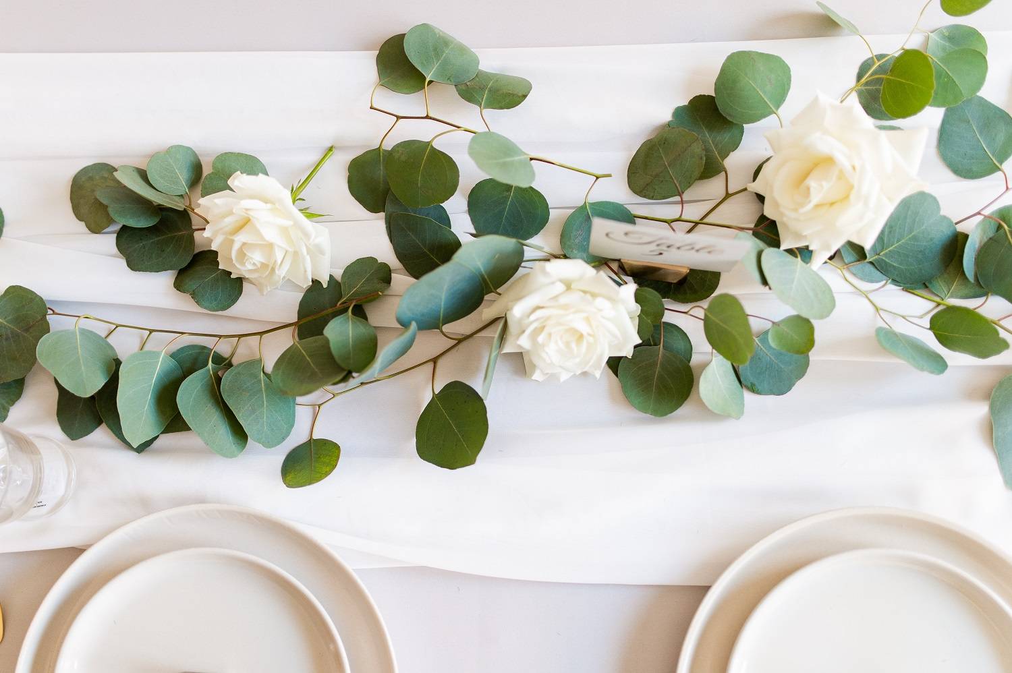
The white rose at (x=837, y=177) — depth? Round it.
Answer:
Approximately 53cm.
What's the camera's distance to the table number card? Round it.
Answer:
Estimated at 53cm.
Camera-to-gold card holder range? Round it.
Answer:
About 60cm.
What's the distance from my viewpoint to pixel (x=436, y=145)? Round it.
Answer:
Roughly 64cm from the viewpoint.
